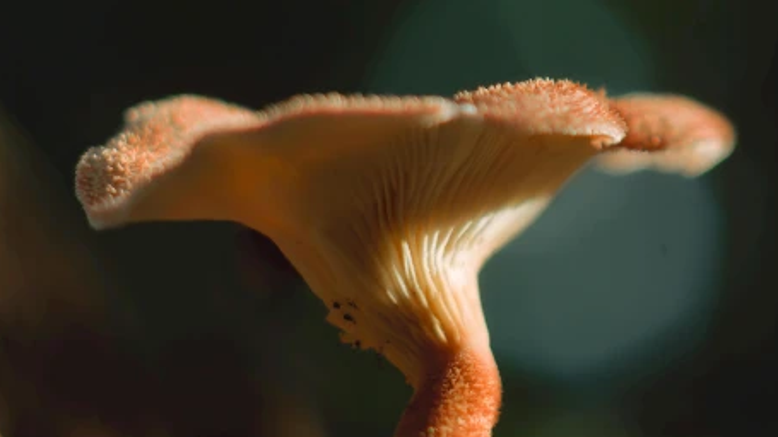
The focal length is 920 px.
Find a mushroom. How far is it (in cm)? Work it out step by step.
Position in the image: (395, 244)
Endpoints: (139, 106), (498, 372)
Span in pixels = √((498 - 139)² + (372 - 106)²) = 447 px
Real span ≈ 3.0 cm
Distance from the camera = focal length · real span / span in pixels = 920 · 3.0 / 447 = 6.2 cm
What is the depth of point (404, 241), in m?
0.07
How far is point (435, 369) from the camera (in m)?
0.07
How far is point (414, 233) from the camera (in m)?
0.07
